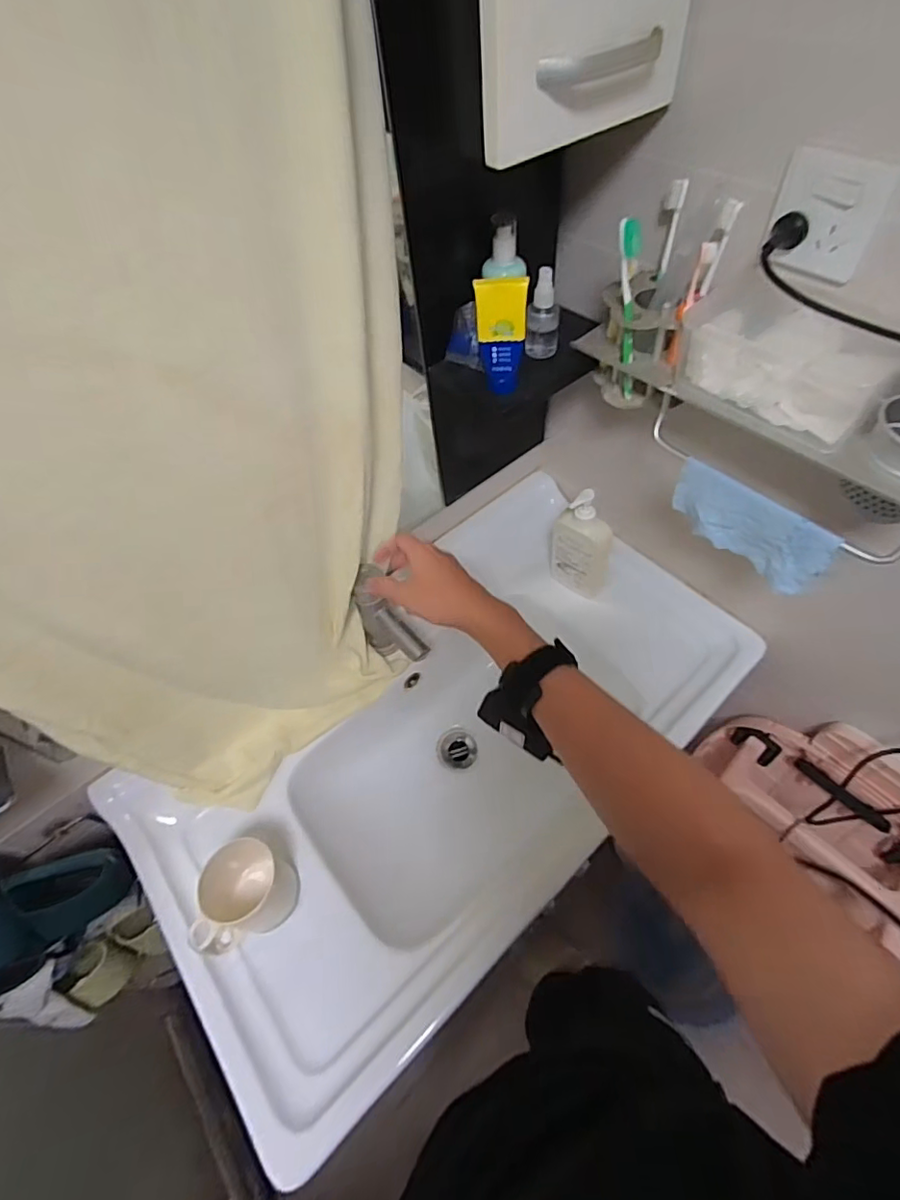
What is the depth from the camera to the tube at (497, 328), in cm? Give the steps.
Edges: (500, 278), (500, 394)
Actual span across the line of sight ≈ 12.3 cm
Span in pixels = 394 - 278 = 116 px
Focal length ≈ 550 px
Depth = focal length · actual span / span in pixels = 550 · 12.3 / 116 = 58.3 cm
